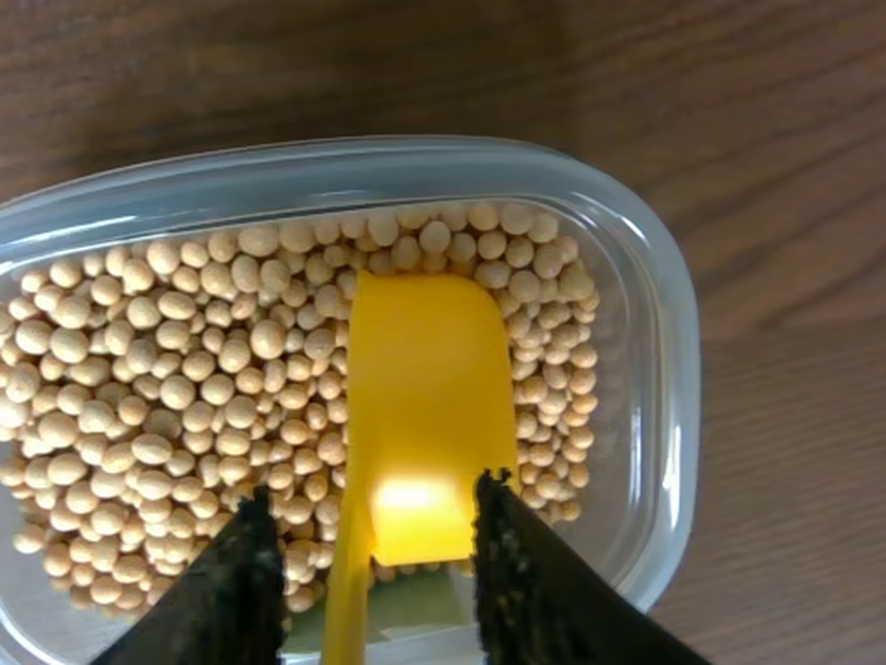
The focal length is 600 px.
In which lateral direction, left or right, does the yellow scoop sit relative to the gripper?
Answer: To grasp the yellow scoop, the jaws have to slide right.
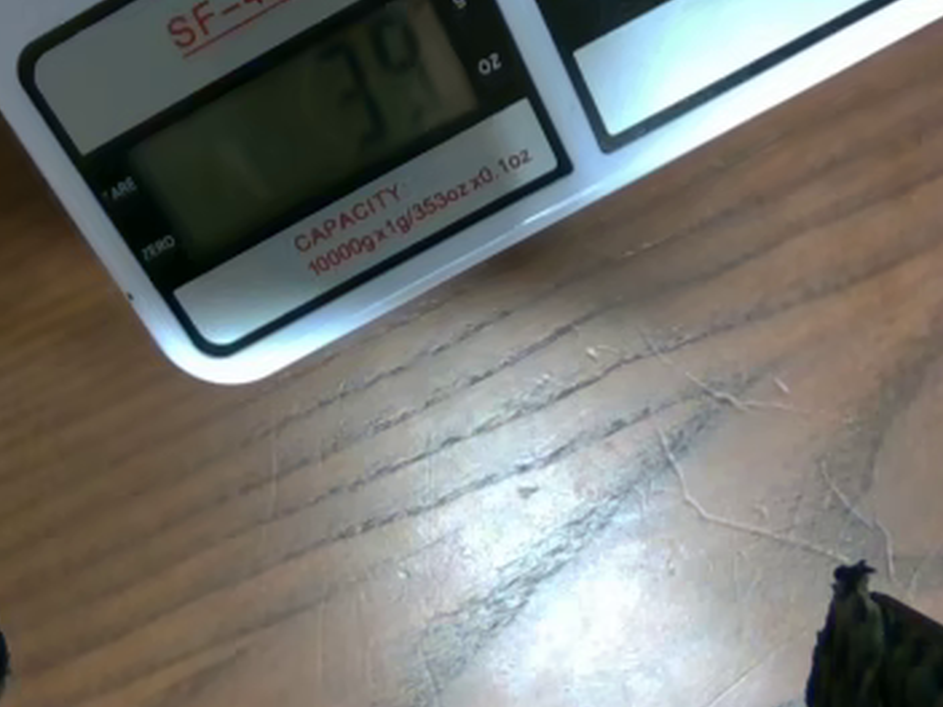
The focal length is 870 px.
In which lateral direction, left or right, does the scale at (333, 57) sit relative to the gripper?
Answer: To grasp the scale, the jaws have to slide left.
